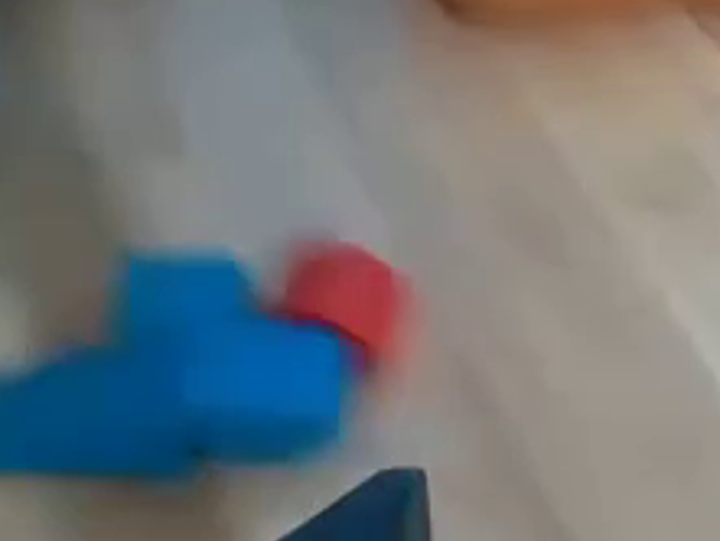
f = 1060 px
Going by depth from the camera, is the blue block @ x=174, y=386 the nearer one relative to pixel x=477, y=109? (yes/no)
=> Yes
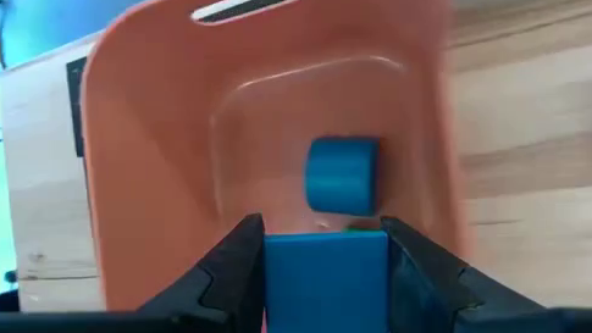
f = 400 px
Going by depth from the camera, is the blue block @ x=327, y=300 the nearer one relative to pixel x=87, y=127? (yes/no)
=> Yes
